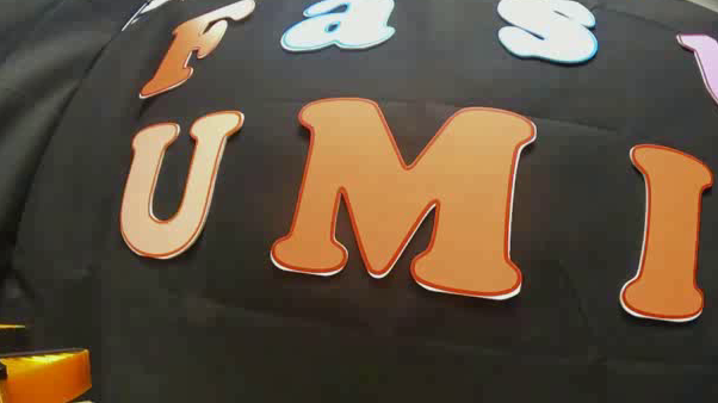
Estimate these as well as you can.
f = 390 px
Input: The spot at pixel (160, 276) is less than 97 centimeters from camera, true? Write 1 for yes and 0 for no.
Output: 1
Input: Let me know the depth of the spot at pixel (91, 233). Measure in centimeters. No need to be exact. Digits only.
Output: 71
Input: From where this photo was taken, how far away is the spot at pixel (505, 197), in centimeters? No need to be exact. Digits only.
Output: 49
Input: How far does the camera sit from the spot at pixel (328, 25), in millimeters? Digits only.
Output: 710
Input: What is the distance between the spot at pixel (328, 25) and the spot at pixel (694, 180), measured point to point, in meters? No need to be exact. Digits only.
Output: 0.72
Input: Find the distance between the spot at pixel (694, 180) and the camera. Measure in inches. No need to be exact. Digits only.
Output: 17
